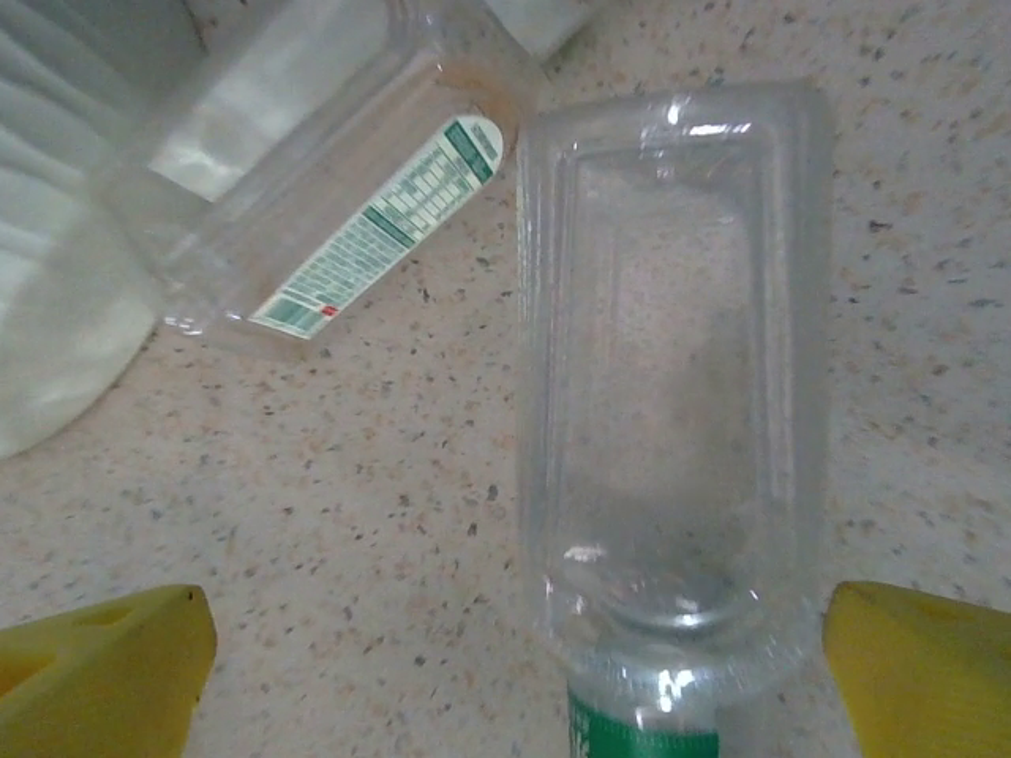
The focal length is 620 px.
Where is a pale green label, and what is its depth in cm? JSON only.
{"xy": [451, 166], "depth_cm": 15.3}
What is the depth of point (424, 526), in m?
0.177
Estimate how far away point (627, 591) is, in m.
0.114
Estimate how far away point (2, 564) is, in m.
0.218
